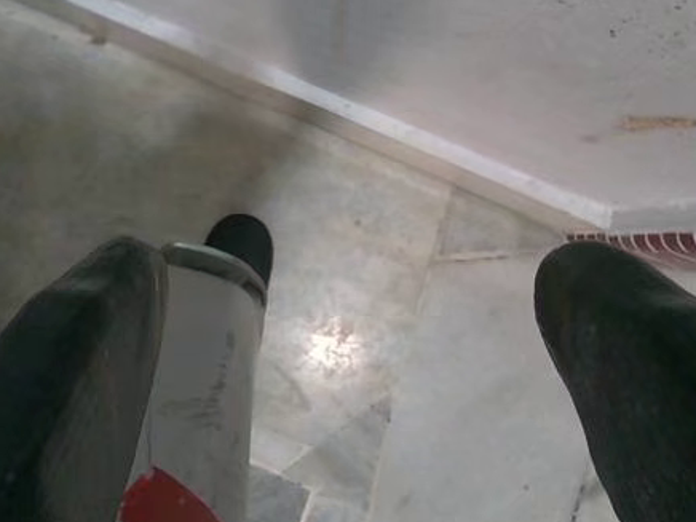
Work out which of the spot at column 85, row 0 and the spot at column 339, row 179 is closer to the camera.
spot at column 85, row 0
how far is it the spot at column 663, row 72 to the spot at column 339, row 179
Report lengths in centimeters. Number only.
37.4
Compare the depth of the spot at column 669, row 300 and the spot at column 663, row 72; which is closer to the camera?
spot at column 669, row 300
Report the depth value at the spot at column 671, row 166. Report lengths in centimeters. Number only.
34.7
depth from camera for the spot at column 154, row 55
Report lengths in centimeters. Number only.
53.9
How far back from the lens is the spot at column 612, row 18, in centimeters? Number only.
23.2
